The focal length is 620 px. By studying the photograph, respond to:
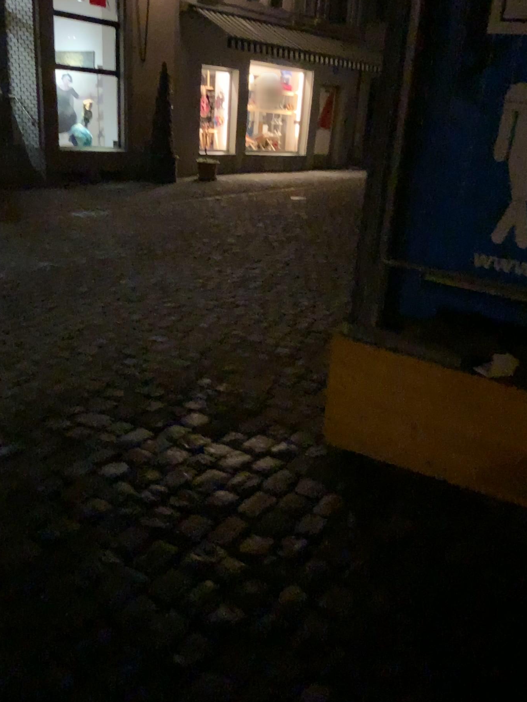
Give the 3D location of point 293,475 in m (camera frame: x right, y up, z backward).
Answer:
(0.12, -0.50, -2.52)

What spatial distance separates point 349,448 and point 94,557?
1.11 meters

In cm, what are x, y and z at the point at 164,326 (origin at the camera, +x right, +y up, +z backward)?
(-68, 17, -429)

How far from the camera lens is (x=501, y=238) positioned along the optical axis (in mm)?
2189

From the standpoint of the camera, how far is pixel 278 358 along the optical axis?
372 cm

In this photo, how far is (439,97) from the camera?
2.24m

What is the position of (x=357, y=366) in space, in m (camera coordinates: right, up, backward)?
(0.38, -0.06, -2.48)

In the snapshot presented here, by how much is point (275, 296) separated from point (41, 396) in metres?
2.22

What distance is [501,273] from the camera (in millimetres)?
2225

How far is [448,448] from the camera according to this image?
2.34m

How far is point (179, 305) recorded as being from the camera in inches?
186

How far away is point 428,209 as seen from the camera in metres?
2.33

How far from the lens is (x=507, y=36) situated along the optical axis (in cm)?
201

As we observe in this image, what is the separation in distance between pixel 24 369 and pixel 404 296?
7.47ft

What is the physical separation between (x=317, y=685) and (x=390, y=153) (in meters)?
1.75

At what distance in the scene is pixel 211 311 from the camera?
461 cm

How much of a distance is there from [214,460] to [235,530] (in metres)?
0.50

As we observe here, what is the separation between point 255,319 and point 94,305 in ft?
4.16
